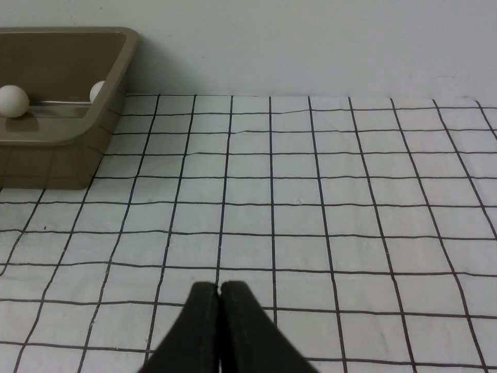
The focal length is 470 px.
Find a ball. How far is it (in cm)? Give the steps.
Location: (10, 100)
Edge pixels: (11, 85), (11, 117)
Size in pixels = 117 - 85 = 32 px
True size ≈ 3.9 cm
Distance = focal length * true size / size in pixels = 470 * 3.9 / 32 = 57.3 cm
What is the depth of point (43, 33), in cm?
56.4
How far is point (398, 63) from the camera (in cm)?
54.9
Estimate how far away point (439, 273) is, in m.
0.39
